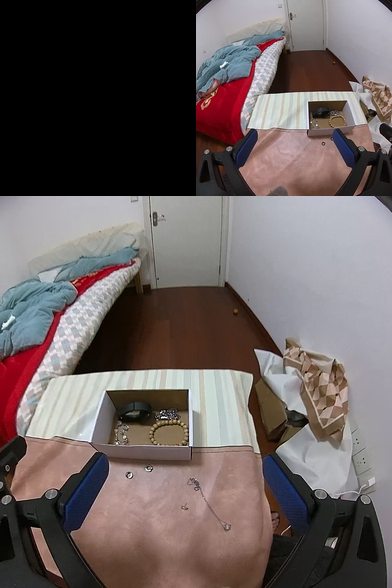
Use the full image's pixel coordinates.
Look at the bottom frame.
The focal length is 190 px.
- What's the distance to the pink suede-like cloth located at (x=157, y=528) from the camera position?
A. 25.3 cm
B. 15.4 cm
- A. 25.3 cm
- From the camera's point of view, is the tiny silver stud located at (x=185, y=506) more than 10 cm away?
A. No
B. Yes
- B. Yes
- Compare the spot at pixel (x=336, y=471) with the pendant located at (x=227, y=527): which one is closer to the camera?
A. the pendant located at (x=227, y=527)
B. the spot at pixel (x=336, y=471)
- A. the pendant located at (x=227, y=527)
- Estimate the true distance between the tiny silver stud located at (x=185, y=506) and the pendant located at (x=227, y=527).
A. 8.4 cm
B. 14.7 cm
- A. 8.4 cm
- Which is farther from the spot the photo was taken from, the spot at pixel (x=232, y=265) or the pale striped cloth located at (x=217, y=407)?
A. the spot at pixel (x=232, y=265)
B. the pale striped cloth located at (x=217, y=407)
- A. the spot at pixel (x=232, y=265)
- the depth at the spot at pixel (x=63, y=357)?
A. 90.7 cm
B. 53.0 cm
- B. 53.0 cm
